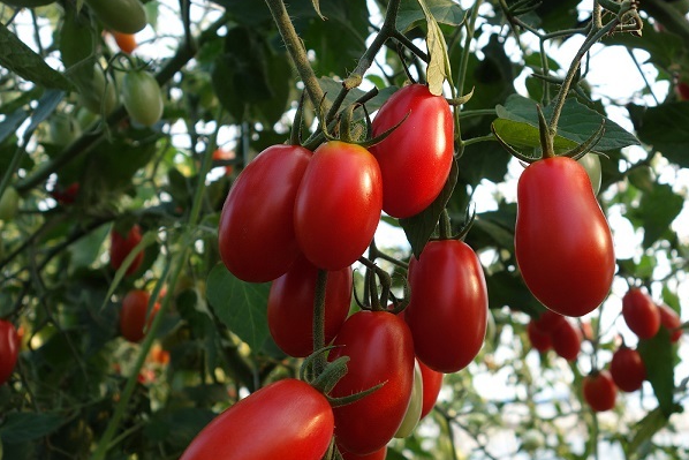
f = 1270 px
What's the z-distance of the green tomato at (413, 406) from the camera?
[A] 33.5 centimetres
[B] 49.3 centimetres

[A]

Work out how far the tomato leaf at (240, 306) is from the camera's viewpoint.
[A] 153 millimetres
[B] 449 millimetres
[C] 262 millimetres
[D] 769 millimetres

[B]

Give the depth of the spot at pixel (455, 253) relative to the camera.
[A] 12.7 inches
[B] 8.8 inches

[A]

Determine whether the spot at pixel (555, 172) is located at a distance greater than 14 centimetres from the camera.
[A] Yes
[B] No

[A]

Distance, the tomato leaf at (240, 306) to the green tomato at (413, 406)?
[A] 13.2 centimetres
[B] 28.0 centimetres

[A]

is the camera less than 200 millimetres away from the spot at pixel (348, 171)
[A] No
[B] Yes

[A]

